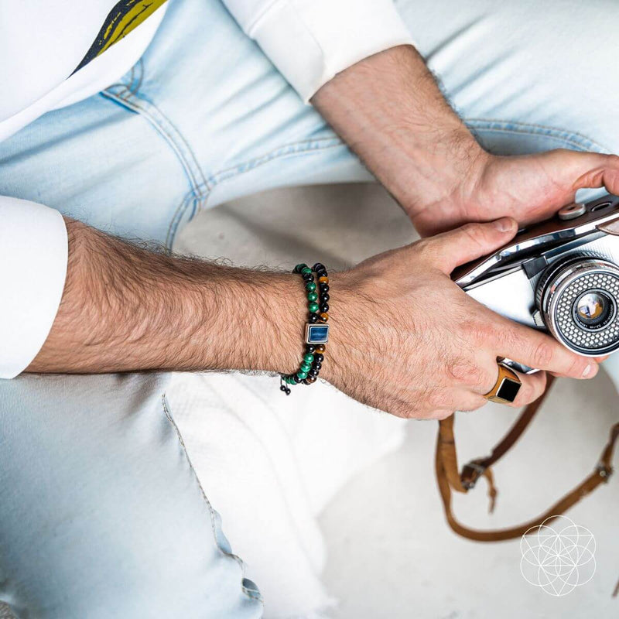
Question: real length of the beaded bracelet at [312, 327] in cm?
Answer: 7.2 cm.

